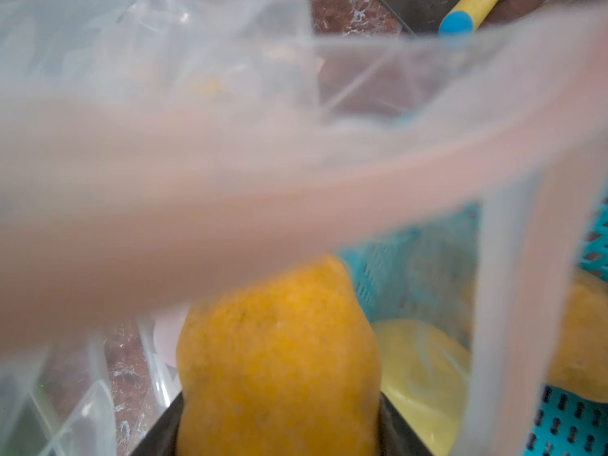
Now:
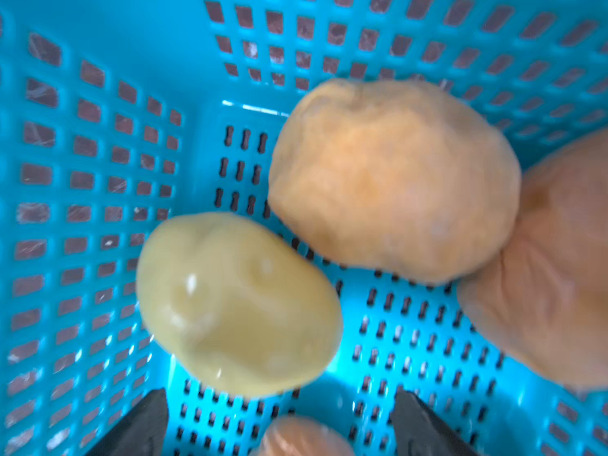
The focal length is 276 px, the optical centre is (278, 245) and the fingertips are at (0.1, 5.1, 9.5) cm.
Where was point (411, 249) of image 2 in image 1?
[593, 367]
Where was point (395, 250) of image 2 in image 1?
[580, 367]
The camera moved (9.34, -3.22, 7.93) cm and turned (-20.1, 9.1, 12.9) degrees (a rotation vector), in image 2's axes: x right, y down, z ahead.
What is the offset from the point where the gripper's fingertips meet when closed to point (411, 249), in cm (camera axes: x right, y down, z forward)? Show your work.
In image 1: (593, 367)
Lens distortion: small
Without the rotation = (593, 367) rotated by (20.1, -9.1, -12.9) degrees = (503, 200)
Parallax in x = 503 − 411 = 92 px
Pixels from centre = 503 − 278 = 225 px
Depth = (focal length × move right − pixels from centre × move ahead) / parallax = (276 × 9.34 − 225 × 7.93) / 92 = (2577.84 − 1784.25) / 92 = 793.59 / 92 = 8.6 cm
Right of the camera = (x − centre x) × depth / focal length = (411 − 278) × 8.6 / 276 = 4.1 cm
Down from the camera = (y − centre y) × depth / focal length = (249 − 245) × 8.6 / 276 = 0.1 cm
From the fingertips = (right, down, depth) − fingertips = (4.1, 0.1, 8.6) − (0.1, 5.1, 9.5) = (4.0, -5.0, -0.9) cm
Between the fingers? no
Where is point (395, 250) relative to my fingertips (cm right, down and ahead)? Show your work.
In image 1: (580, 367)
Lens distortion: small
Without the rotation = (580, 367) rotated by (20.1, -9.1, -12.9) degrees = (493, 203)
Parallax in x = 493 − 395 = 98 px
Pixels from centre = 493 − 278 = 215 px
Depth = (focal length × move right − pixels from centre × move ahead) / parallax = (276 × 9.34 − 215 × 7.93) / 98 = (2577.84 − 1704.95) / 98 = 872.89 / 98 = 8.9 cm
Right of the camera = (x − centre x) × depth / focal length = (395 − 278) × 8.9 / 276 = 3.8 cm
Down from the camera = (y − centre y) × depth / focal length = (250 − 245) × 8.9 / 276 = 0.2 cm
From the fingertips = (right, down, depth) − fingertips = (3.8, 0.2, 8.9) − (0.1, 5.1, 9.5) = (3.7, -4.9, -0.6) cm
Between the fingers? no
